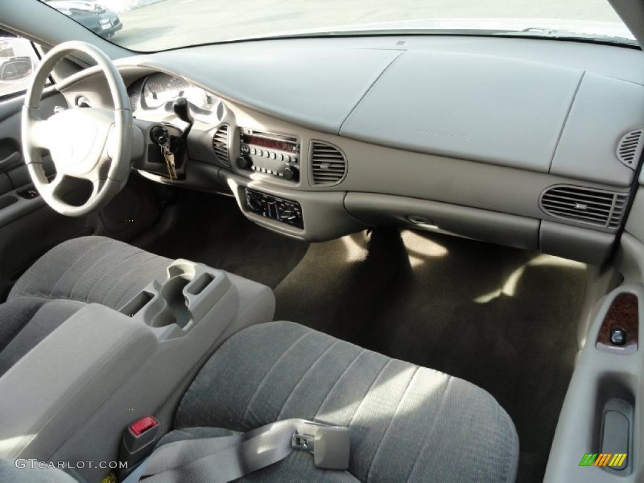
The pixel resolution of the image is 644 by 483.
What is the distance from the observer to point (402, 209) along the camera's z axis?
1814 mm

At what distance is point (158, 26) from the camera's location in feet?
8.34

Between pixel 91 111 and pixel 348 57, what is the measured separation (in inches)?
32.6

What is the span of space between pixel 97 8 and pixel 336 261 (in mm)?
1433

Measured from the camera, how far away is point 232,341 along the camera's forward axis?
143 centimetres

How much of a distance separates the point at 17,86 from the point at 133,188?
24.0 inches

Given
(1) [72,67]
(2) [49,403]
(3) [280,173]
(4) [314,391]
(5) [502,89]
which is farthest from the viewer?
(1) [72,67]

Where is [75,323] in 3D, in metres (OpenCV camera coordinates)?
(-0.51, 0.17, 1.23)

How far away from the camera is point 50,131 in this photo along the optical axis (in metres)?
1.86

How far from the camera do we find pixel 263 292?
164cm

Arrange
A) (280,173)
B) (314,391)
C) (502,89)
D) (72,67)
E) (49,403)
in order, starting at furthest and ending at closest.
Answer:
(72,67) > (280,173) > (502,89) > (314,391) > (49,403)

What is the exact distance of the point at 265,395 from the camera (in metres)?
1.24

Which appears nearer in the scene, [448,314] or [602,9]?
[602,9]

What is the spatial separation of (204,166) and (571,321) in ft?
4.63

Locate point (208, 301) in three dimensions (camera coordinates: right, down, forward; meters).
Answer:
(-0.27, 0.14, 1.41)

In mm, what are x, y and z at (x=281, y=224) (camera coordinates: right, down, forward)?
(-147, -60, 2150)

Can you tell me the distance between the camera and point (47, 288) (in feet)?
5.80

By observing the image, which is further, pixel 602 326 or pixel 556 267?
pixel 556 267

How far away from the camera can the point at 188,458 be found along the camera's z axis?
3.52ft

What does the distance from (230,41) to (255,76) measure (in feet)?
2.29

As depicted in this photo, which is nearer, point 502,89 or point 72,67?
point 502,89

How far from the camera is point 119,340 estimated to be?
46.4 inches

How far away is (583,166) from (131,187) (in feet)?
6.32
